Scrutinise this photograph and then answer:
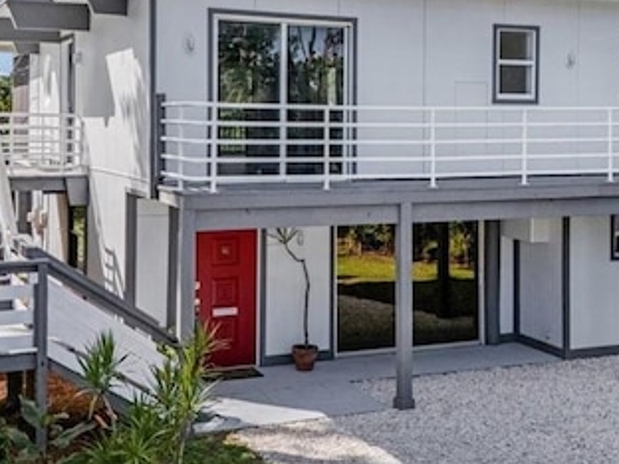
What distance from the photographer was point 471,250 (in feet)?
46.5

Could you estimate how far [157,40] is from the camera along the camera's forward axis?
10.9 meters

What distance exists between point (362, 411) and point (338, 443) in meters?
1.11

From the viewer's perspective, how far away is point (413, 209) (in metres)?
11.1

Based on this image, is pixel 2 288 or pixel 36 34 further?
pixel 36 34

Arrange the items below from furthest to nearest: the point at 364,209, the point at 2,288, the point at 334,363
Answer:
the point at 334,363 → the point at 364,209 → the point at 2,288

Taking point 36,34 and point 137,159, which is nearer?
point 137,159

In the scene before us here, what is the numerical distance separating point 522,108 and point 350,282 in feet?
11.7

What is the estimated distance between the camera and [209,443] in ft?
31.8

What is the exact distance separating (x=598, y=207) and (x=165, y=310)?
5.92 meters

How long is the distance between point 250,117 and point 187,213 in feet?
7.20

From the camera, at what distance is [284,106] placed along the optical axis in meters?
10.5

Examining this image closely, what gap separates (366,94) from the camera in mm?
12141

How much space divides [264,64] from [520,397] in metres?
5.35

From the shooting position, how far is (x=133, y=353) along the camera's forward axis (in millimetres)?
10097

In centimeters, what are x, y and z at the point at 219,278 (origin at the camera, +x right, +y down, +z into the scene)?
(-124, 64, 1252)

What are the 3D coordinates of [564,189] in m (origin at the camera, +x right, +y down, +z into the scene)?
(3.33, -0.56, 11.79)

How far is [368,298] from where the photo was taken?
1352 cm

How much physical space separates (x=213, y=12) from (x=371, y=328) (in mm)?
5273

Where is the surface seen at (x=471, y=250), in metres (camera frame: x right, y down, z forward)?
(2.53, 0.29, 14.17)

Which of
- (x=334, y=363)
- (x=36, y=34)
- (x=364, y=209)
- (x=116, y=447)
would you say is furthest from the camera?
(x=36, y=34)

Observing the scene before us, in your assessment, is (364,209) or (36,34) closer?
(364,209)

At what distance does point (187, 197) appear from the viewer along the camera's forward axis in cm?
989
